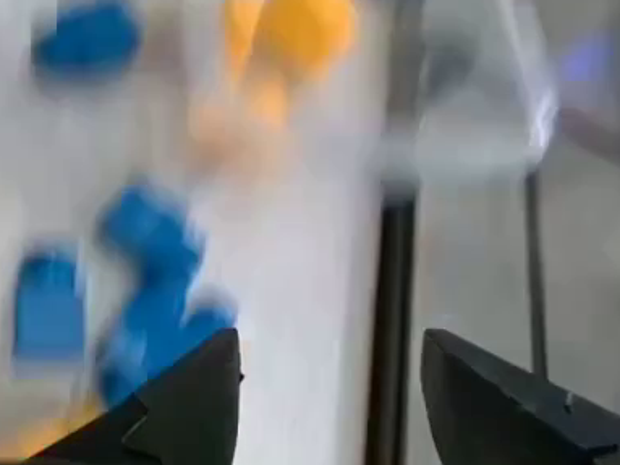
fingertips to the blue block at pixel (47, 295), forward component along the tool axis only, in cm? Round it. 14
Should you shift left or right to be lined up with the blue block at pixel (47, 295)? left
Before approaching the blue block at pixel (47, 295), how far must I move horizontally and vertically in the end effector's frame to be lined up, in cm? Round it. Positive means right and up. (-12, -5)
